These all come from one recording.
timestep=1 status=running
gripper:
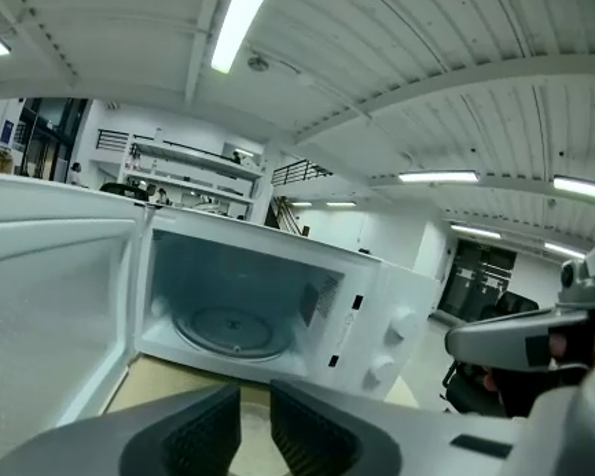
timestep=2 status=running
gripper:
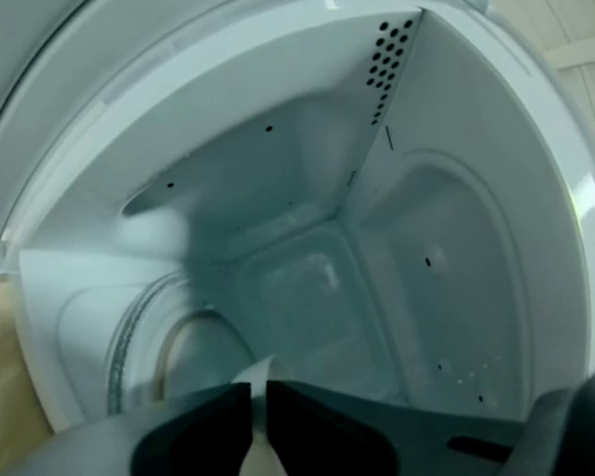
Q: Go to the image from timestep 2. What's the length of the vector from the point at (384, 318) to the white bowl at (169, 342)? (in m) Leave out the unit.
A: 0.24
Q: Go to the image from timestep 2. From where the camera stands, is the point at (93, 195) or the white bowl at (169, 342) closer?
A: point at (93, 195)
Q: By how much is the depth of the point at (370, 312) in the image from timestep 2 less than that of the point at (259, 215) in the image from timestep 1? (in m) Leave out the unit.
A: 3.29
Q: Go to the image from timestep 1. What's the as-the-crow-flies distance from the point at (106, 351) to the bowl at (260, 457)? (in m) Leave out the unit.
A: 0.23
